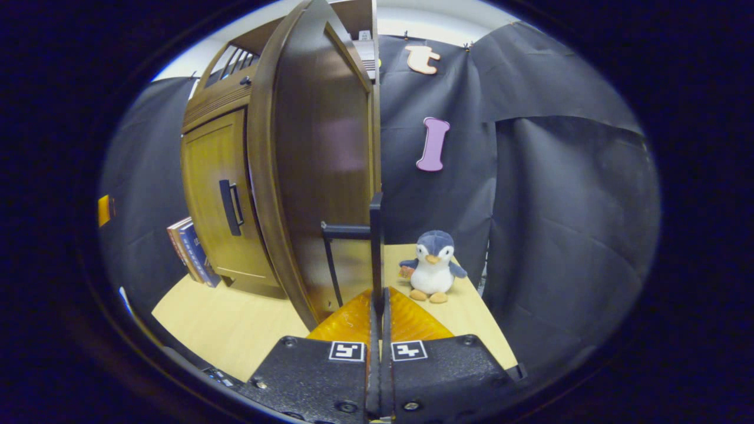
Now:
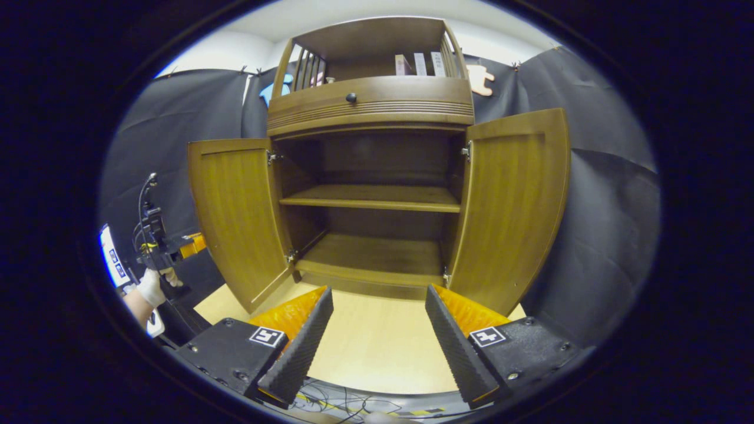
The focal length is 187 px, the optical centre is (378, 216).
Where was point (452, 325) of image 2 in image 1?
on the gripper
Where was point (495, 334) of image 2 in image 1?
on the gripper
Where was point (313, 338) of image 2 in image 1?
on the gripper
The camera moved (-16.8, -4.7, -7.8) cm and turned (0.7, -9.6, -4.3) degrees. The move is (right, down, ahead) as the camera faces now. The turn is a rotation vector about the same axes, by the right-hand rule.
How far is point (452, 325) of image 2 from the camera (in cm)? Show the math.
Match in image 1: it moves with the camera, so can't triangulate
Estimated depth: about 8.5 cm
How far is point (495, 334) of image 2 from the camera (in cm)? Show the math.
Match in image 1: it moves with the camera, so can't triangulate
Estimated depth: about 6.0 cm
